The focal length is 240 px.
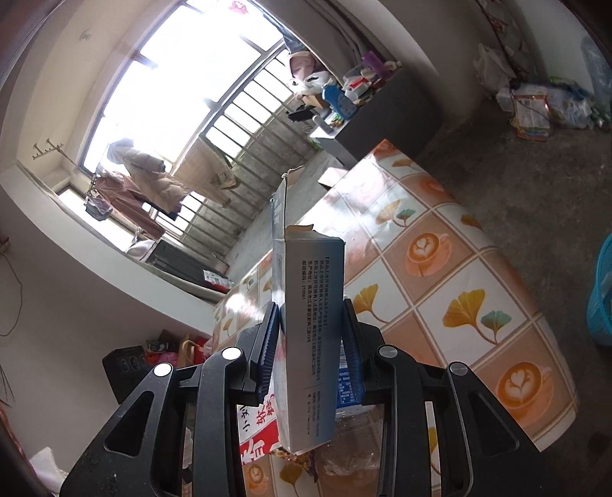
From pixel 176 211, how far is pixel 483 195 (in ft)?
7.270

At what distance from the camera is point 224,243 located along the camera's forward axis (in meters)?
2.593

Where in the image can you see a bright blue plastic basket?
[596, 294]

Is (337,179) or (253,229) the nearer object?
(337,179)

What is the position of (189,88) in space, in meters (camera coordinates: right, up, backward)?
(-1.212, 1.597, -1.668)

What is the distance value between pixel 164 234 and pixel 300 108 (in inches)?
74.66

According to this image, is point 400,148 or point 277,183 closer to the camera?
point 400,148

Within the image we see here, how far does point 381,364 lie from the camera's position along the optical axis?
0.226ft

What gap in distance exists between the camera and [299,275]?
0.095 m

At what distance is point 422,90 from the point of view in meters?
0.939

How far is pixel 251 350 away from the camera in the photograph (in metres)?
0.078

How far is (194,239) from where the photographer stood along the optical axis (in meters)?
2.481

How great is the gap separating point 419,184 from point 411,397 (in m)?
0.339

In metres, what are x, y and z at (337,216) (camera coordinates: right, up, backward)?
(0.046, 0.067, -0.444)

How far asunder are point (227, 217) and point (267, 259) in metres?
2.055

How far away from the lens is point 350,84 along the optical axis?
3.197ft

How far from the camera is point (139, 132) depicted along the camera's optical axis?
1.698 m

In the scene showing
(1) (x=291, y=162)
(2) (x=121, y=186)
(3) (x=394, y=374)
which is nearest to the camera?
(3) (x=394, y=374)
